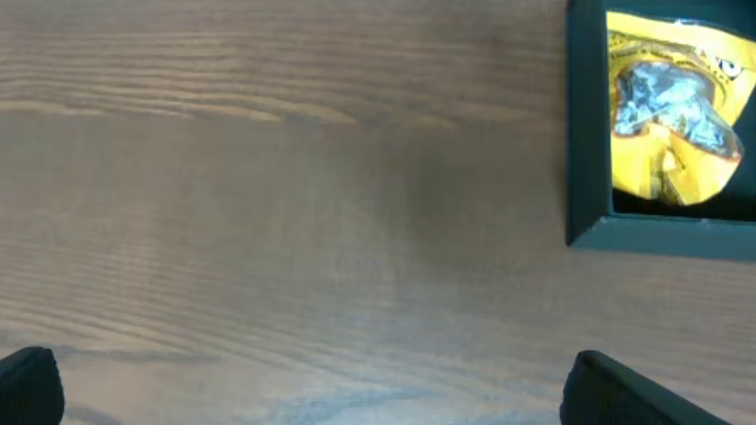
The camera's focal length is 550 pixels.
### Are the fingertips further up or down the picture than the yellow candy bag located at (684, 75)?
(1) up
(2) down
2

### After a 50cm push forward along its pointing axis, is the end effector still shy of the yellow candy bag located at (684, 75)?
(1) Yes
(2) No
2

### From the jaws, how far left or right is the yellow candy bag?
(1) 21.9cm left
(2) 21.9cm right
2

